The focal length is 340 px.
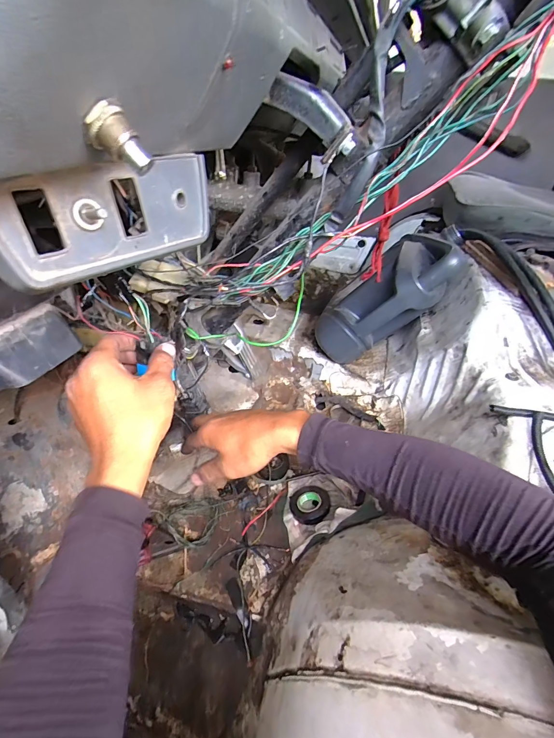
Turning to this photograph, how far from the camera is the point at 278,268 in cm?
35.9

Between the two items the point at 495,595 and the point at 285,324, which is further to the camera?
the point at 285,324

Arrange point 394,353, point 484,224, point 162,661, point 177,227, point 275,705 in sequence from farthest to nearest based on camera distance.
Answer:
point 484,224 → point 394,353 → point 162,661 → point 275,705 → point 177,227

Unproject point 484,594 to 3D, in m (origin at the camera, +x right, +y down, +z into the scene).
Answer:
(0.176, 0.192, 0.291)

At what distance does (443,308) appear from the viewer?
2.346 feet

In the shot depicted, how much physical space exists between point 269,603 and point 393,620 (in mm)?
243

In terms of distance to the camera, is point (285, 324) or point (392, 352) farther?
point (285, 324)

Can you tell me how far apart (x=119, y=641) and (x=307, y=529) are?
1.158 ft

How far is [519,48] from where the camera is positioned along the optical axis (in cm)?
24.3

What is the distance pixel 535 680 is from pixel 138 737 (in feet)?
1.472

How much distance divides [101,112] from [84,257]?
76 mm

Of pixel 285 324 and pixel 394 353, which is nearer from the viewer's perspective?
pixel 394 353

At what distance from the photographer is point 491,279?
644 mm

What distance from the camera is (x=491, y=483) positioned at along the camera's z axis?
274 mm

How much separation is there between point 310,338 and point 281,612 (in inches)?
24.17

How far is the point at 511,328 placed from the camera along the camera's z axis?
55.6 cm

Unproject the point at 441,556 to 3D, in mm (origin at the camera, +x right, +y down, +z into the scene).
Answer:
(165, 188, 343)

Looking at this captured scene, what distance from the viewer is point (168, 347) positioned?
35.8cm

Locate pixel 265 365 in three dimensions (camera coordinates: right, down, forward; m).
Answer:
(-0.029, -0.009, 0.851)

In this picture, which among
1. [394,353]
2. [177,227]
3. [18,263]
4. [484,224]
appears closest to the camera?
[18,263]

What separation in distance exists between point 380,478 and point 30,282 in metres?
0.291

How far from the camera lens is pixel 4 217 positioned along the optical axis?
15.5 cm

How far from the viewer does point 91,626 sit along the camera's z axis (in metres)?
0.211
